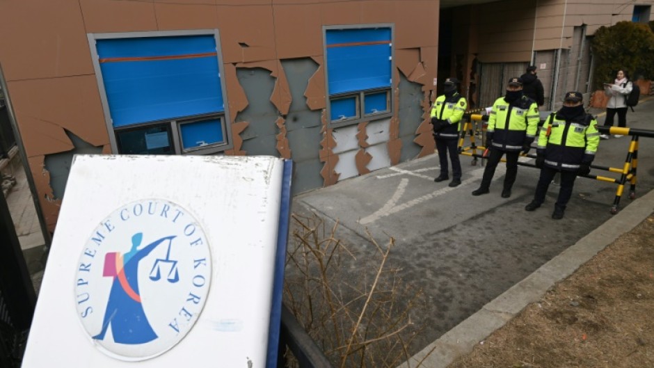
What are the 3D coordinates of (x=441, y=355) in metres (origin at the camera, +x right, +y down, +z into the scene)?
(0.87, 1.31, 3.01)

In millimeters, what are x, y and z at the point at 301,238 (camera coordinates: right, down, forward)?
(-128, 277, 1990)

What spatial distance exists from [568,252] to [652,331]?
1.19 meters

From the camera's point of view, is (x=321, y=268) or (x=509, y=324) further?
(x=509, y=324)

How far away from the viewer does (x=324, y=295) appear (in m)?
2.08

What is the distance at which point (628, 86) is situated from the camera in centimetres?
832

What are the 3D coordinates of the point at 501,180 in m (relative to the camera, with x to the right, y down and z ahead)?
(3.07, -0.06, 6.96)

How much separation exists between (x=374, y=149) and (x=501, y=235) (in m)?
3.21

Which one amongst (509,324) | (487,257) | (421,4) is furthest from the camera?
(421,4)

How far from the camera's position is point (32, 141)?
4.42 m

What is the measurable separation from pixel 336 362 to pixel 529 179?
18.1ft

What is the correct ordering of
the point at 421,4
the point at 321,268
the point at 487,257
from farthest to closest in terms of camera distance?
the point at 421,4
the point at 487,257
the point at 321,268

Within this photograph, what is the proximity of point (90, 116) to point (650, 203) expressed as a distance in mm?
7274

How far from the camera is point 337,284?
4.05m

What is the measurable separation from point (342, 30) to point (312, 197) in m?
2.84

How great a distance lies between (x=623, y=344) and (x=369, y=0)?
5.95 metres

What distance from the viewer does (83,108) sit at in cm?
464

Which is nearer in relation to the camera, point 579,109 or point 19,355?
point 19,355

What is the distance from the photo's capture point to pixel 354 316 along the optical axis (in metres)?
3.60

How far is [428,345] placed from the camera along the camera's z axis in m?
3.16

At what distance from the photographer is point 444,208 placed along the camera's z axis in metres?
5.93

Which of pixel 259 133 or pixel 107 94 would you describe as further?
pixel 259 133

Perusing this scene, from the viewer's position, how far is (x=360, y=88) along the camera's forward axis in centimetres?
707
